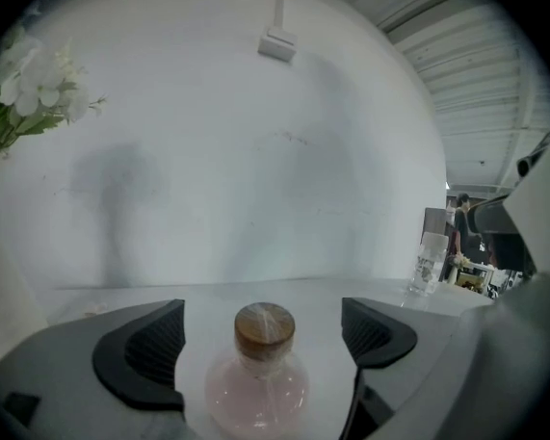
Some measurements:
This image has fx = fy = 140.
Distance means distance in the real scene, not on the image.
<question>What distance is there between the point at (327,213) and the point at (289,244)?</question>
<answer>Estimated: 0.127 meters.</answer>
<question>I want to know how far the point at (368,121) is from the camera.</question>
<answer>It's 0.391 meters away.</answer>
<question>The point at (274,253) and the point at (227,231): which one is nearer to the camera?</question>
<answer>The point at (227,231), it seems.</answer>
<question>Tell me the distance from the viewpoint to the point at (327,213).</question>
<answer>I'd say 0.354 meters.</answer>
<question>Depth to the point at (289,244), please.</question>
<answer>Depth: 0.322 meters.</answer>
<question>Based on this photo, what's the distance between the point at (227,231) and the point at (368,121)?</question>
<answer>Around 0.545 meters.</answer>
